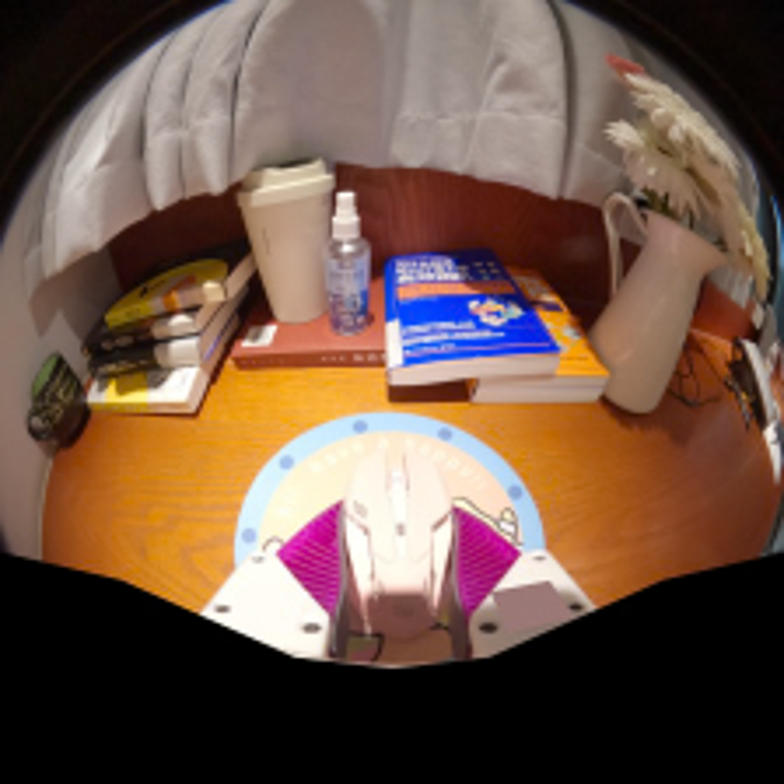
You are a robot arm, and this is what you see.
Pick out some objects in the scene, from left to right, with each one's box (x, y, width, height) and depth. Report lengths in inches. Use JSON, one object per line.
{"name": "yellow and black book", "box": [105, 242, 151, 87], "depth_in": 9.9}
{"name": "red book", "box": [231, 276, 154, 95], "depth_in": 11.4}
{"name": "round mouse pad", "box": [234, 413, 312, 151], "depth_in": 8.8}
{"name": "white trash can", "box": [238, 161, 98, 161], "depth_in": 8.2}
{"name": "clear spray bottle", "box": [326, 192, 45, 144], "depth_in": 9.3}
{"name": "blue book", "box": [385, 248, 175, 137], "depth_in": 10.7}
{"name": "orange book", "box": [472, 270, 137, 132], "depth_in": 9.8}

